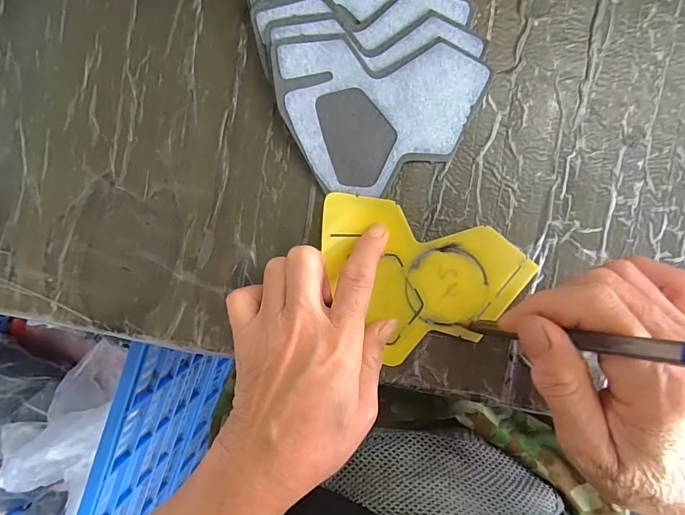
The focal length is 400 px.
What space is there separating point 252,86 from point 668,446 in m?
0.28

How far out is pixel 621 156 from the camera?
0.777 ft

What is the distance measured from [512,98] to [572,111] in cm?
3.6

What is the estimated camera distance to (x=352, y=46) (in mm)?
232

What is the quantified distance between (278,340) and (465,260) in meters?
0.12

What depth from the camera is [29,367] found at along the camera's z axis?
717 mm

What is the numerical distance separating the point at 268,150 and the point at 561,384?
0.20 metres

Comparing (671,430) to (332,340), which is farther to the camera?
(332,340)

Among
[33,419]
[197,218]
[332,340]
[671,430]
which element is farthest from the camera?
[33,419]

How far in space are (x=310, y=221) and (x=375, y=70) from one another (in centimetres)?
9.8

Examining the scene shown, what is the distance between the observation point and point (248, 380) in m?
0.21

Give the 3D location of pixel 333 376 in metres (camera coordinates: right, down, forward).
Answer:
(-0.005, 0.059, 0.199)

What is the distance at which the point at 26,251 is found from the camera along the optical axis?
0.872ft

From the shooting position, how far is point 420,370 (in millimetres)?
246

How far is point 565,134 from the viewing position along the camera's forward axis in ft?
0.79

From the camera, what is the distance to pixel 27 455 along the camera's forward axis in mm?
608

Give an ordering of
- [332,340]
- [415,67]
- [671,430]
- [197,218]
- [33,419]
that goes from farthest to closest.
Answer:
[33,419] > [197,218] > [415,67] > [332,340] > [671,430]

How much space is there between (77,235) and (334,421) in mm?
207

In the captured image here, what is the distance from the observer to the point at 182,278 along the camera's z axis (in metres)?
0.26

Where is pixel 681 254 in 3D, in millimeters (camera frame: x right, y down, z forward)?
(200, -2, 235)

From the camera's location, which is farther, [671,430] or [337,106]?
[337,106]

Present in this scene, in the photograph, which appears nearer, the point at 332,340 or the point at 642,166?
the point at 332,340

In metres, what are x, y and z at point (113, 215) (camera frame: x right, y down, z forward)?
(-0.151, -0.027, 0.261)
